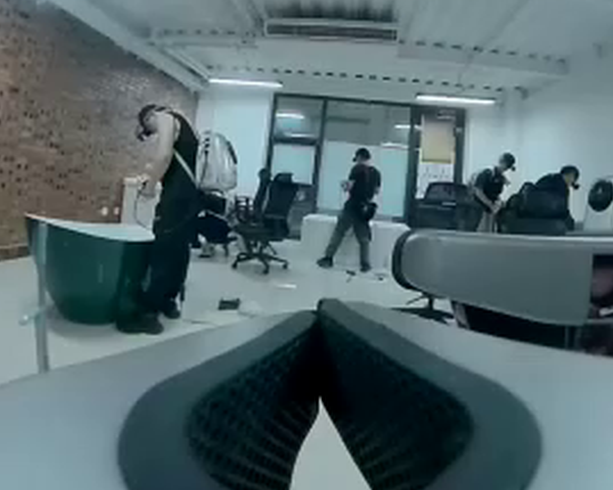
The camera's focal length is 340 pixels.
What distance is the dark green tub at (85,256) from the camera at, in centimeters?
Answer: Somewhere near 179.9 cm.
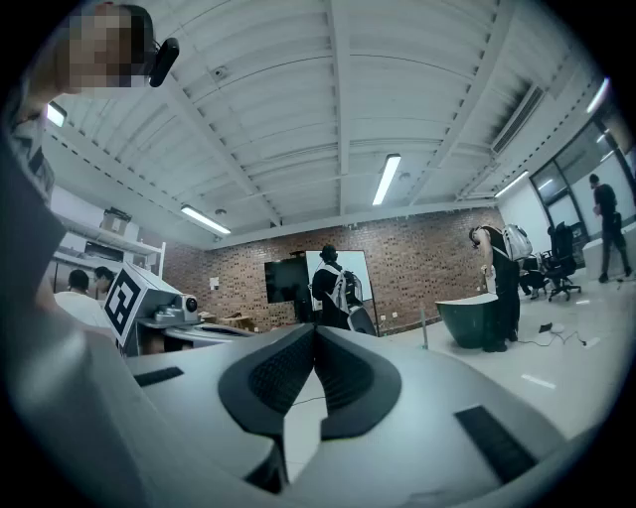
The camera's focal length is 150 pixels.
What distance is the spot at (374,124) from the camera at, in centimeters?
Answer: Somewhere near 145.0 cm.
